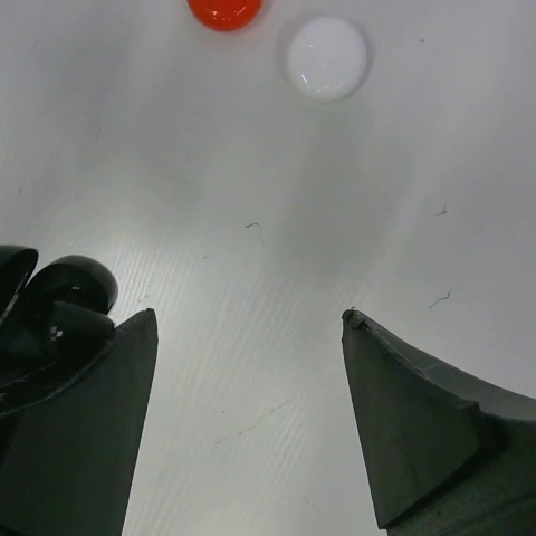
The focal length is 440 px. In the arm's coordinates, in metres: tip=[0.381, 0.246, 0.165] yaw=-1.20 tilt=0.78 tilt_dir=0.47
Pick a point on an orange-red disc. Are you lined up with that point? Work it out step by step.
Orange-red disc: at (223, 16)
Where the gripper would land if lowered straight down: (272, 269)
Offset right in the image ≈ -0.029 m
Offset up in the image ≈ 0.158 m
Image right, in the arm's axes = (cos(yaw), sin(yaw)) = (cos(-1.20), sin(-1.20)) = (0.362, -0.932)
Image up, in the arm's axes = (-sin(yaw), cos(yaw)) = (0.932, 0.362)
Move = offset right × image right + offset up × image up = -0.029 × (0.362, -0.932) + 0.158 × (0.932, 0.362) = (0.137, 0.084) m
New position = tip + move = (0.381, 0.246) + (0.137, 0.084) = (0.518, 0.330) m
Length of the move = √(0.137² + 0.084²) = 0.161 m
Lined up (within 0.02 m)? 0.161 ≥ 0.02, so no
